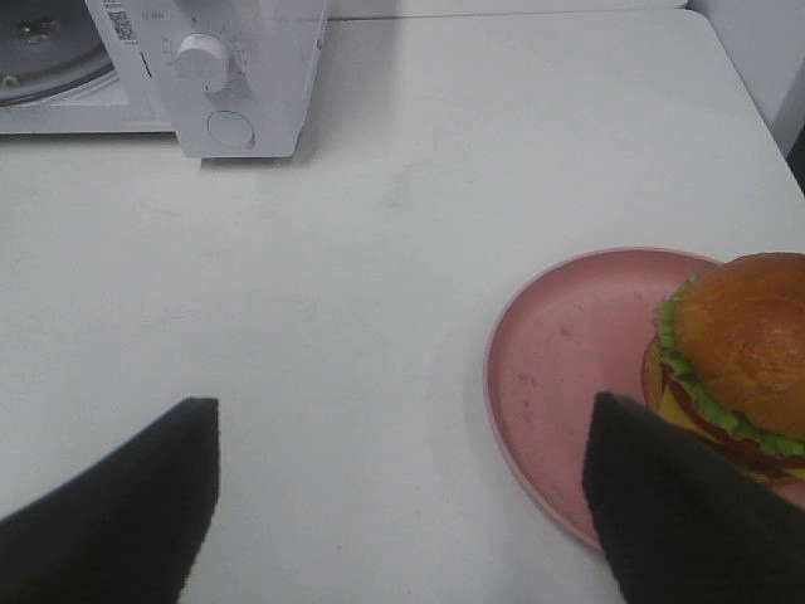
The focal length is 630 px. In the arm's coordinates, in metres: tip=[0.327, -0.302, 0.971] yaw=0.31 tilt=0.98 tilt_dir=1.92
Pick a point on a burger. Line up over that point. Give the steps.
Burger: pixel (742, 360)
Going straight down, the gripper lands: below the image
Offset right in the image ≈ 0.138 m
Offset up in the image ≈ 0.081 m
Image right, in the arm's axes = (cos(yaw), sin(yaw)) = (cos(0.31), sin(0.31)) = (0.952, 0.305)
Image up, in the arm's axes = (-sin(yaw), cos(yaw)) = (-0.305, 0.952)
Move = offset right · image right + offset up · image up = 0.138 · (0.952, 0.305) + 0.081 · (-0.305, 0.952) = (0.107, 0.119) m
Goal = tip + move = (0.327, -0.302) + (0.107, 0.119) = (0.434, -0.183) m
Distance to move = √(0.107² + 0.119²) = 0.160 m
Lined up before the move (within 0.02 m)? 0.160 ≥ 0.02, so no
